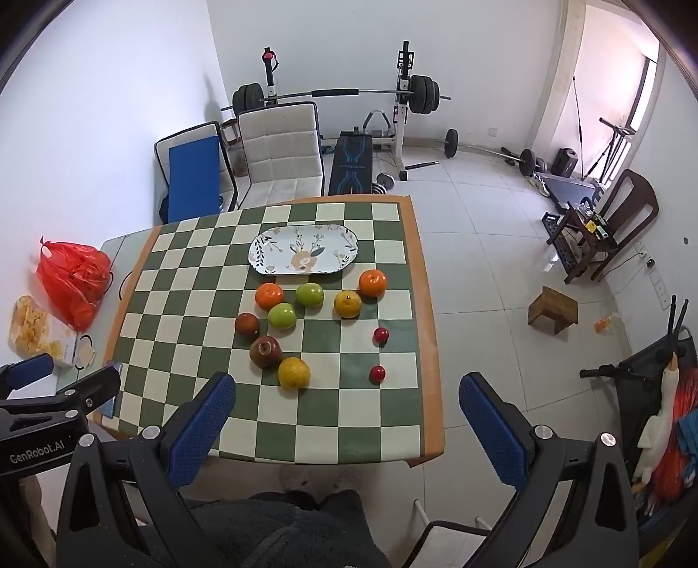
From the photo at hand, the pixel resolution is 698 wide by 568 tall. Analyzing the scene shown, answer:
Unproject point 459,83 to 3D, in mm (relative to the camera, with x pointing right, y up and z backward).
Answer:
(1007, 1898, -1676)

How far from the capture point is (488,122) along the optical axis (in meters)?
1.986

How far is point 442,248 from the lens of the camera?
1.620 meters

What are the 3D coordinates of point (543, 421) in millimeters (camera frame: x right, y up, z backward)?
(1052, -667, -1038)

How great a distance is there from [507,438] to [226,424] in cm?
54.2

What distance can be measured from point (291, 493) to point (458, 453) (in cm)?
74.7

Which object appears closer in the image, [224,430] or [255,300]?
[224,430]

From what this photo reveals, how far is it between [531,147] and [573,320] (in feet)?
6.810

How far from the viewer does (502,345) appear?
1.277 metres

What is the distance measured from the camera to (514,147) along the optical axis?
217.3 cm

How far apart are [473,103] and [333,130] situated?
4.517 ft

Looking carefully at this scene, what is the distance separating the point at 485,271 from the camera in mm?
1526

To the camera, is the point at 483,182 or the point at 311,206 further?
the point at 483,182

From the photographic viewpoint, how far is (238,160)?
2.052 m

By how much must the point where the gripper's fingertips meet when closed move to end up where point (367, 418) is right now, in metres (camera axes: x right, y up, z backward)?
(0.038, -0.195, -0.347)

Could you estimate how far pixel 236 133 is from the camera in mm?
1803

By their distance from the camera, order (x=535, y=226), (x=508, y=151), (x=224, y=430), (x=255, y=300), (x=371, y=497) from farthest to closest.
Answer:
(x=508, y=151) → (x=535, y=226) → (x=371, y=497) → (x=255, y=300) → (x=224, y=430)

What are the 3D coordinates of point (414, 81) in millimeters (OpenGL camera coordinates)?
(491, 1566, -1444)

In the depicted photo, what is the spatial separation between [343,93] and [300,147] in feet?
2.731

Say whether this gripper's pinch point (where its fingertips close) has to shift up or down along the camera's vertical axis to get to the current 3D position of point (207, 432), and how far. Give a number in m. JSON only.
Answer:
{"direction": "down", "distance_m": 0.017}

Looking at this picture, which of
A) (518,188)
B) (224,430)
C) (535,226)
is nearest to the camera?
(224,430)

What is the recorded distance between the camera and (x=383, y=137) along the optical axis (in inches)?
82.05

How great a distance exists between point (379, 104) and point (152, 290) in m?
2.246

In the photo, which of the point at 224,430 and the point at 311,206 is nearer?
the point at 224,430

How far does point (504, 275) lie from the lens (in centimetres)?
151.1

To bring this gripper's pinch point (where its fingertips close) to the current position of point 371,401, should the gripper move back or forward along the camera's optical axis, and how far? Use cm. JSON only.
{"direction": "forward", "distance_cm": 36.4}

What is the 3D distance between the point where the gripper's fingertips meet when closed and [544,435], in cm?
9.4
